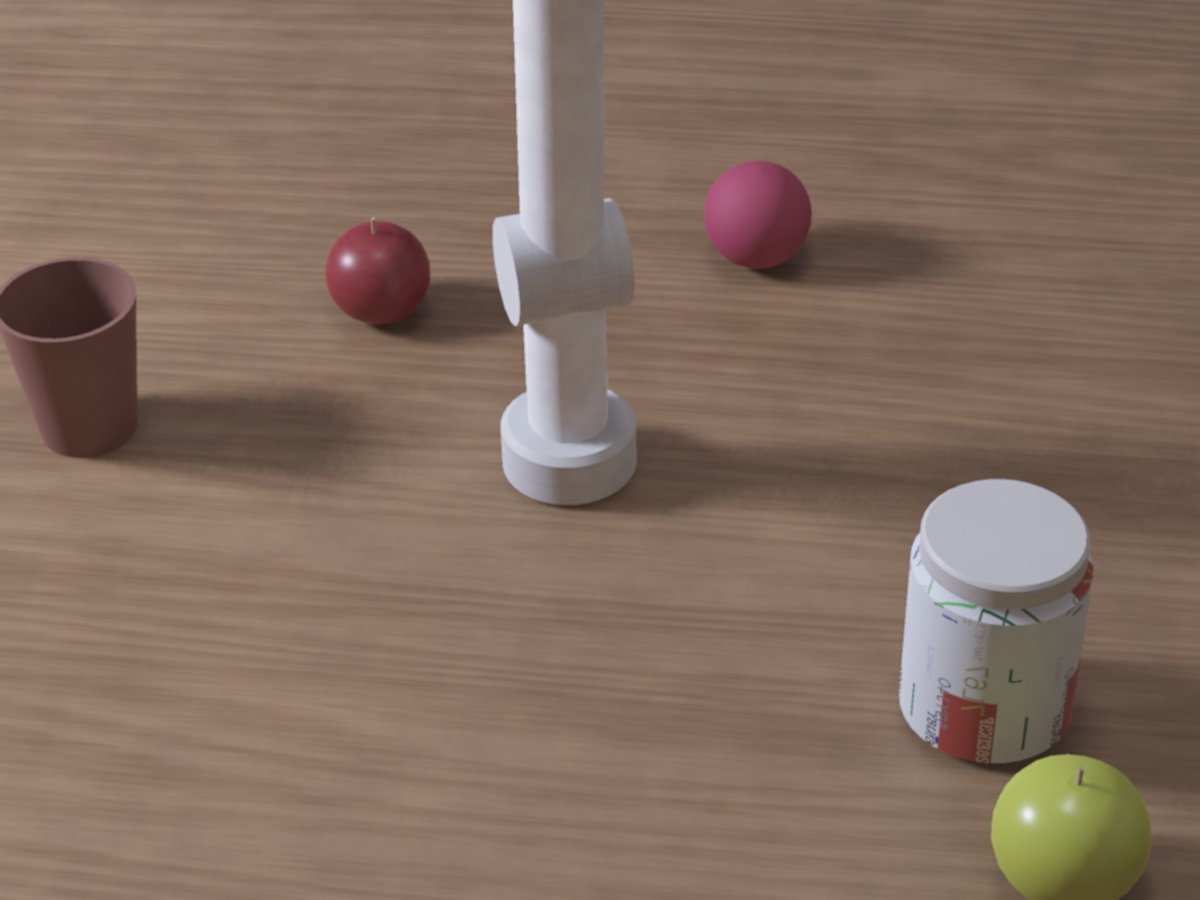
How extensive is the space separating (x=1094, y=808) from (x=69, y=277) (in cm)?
65.6

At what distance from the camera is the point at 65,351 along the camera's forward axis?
1345 mm

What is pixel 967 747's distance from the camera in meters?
1.204

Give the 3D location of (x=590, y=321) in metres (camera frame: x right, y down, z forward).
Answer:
(-0.005, -0.068, 1.308)

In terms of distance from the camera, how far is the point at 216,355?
4.853 ft

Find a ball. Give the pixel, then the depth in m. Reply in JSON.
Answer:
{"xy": [757, 214], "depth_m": 1.491}

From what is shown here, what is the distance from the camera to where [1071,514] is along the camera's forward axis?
117.6 centimetres

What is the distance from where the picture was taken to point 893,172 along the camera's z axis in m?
1.617

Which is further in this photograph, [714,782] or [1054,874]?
[714,782]

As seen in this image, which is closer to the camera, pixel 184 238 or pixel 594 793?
pixel 594 793

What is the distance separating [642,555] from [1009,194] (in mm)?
418

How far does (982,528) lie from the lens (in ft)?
3.836

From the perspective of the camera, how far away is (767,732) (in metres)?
1.234

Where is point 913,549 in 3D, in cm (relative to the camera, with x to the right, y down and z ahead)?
(15.1, 4.8, 118.7)

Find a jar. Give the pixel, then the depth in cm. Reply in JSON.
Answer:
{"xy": [995, 620], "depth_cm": 114.8}

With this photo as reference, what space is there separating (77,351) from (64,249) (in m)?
0.238

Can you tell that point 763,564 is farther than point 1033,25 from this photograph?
No

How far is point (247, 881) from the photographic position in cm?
116.6

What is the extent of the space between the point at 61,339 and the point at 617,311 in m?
0.346
